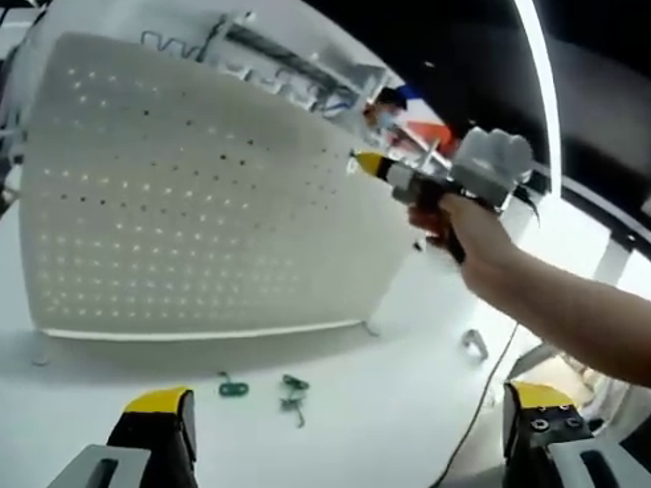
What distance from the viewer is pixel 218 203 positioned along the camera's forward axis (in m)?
0.325

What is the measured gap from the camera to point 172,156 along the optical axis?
26.3 cm

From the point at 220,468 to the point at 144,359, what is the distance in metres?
0.184

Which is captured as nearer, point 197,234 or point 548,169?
point 197,234

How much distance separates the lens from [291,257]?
1.444ft

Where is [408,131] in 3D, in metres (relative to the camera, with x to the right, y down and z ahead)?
(1.071, -1.506, 3.410)

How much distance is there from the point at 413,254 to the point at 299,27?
255.1 cm

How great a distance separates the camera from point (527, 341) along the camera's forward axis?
1101 millimetres

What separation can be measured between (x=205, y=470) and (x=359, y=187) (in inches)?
17.83

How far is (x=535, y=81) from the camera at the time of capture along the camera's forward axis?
6.278ft

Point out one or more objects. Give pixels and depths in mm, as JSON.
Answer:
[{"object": "counter", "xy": [356, 464], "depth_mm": 294}]

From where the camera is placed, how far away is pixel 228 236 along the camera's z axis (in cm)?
35.5

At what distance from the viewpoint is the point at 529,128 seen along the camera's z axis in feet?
9.514

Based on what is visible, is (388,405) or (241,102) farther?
(388,405)

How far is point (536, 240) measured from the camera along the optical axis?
419.9cm

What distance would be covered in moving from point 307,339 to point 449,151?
15.494 feet

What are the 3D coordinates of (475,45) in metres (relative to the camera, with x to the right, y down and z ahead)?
(1.398, -1.965, 1.930)
